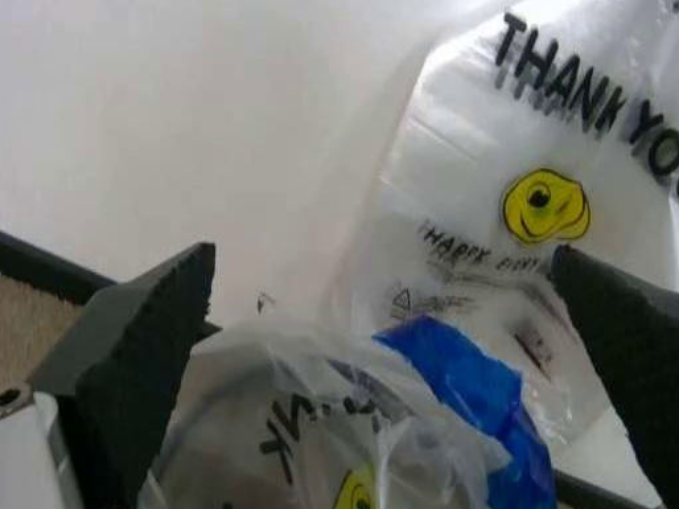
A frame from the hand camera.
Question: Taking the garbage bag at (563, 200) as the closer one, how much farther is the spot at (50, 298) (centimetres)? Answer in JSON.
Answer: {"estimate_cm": 15.1}

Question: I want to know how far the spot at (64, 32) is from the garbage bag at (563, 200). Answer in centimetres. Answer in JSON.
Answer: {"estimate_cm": 45.9}

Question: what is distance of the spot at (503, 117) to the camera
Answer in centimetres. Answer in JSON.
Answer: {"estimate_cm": 34.6}

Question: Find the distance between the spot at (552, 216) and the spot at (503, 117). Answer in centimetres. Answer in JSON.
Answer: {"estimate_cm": 9.9}

